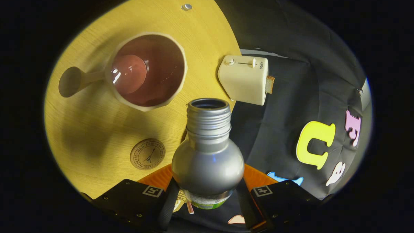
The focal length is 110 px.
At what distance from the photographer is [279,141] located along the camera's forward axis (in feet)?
1.635

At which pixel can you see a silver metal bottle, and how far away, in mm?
(208, 158), 77 mm

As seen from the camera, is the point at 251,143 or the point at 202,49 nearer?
the point at 202,49

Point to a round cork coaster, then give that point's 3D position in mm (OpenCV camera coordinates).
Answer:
(147, 154), at (-145, 106, 233)

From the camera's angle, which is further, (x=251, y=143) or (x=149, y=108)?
(x=251, y=143)

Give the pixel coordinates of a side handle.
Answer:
[77,80]

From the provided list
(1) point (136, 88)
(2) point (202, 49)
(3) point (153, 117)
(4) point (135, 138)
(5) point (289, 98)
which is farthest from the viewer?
(5) point (289, 98)

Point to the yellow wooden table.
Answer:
(99,128)

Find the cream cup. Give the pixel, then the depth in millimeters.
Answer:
(148, 71), 166 millimeters

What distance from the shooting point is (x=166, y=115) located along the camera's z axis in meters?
0.265

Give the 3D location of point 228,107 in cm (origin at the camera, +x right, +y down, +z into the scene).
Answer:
(1.4, -0.7, 7.3)

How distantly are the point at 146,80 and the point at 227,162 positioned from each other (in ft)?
0.631

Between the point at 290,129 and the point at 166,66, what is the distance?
25.21 inches

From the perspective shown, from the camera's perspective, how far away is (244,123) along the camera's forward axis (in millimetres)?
607

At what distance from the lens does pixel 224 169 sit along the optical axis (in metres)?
0.076

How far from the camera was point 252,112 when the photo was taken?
1.983ft

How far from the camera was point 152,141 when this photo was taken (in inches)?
9.55

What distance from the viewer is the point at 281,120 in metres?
0.525

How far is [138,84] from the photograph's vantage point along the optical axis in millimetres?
168

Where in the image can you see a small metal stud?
[186, 7]

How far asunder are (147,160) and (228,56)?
46.7 centimetres

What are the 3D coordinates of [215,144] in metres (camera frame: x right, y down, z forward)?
(0.006, 0.023, 0.076)

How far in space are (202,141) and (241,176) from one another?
2.42 inches
